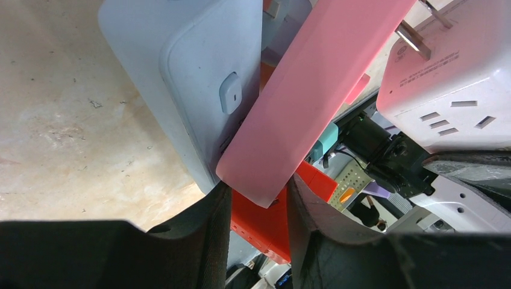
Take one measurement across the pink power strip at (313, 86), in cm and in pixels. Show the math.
True size ~ 2.9 cm
Edges: (279, 62), (340, 106)
Size in pixels = sqrt((340 - 279)**2 + (106 - 62)**2) = 75 px
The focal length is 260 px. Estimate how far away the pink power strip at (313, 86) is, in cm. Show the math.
Distance from the camera = focal length * true size / size in pixels = 260 * 2.9 / 75 = 10.1 cm
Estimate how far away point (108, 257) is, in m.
0.031
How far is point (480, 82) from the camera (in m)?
0.091
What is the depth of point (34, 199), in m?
0.121
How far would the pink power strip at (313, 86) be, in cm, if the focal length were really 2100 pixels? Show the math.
Distance from the camera = focal length * true size / size in pixels = 2100 * 2.9 / 75 = 81.2 cm
